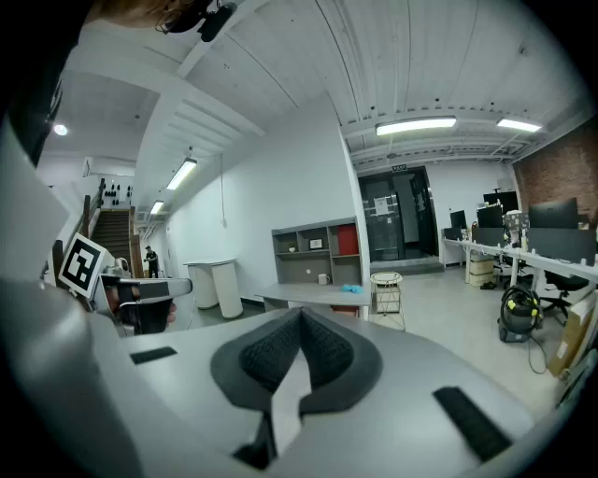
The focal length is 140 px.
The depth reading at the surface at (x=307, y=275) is 1.51 m.
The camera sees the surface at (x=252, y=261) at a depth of 1.88 m.
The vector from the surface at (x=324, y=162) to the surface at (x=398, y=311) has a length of 2.14 m.
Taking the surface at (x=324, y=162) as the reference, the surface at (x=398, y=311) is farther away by 0.25 m.
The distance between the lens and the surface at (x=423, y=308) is 1.52 m.
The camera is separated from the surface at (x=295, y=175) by 1.51 m.
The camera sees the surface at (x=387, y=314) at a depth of 1.66 m.
